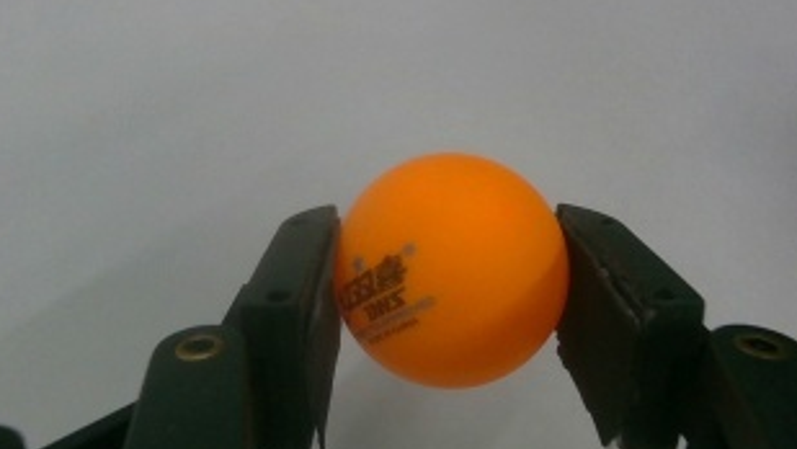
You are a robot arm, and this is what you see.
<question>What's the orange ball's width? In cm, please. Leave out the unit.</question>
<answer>3.3</answer>
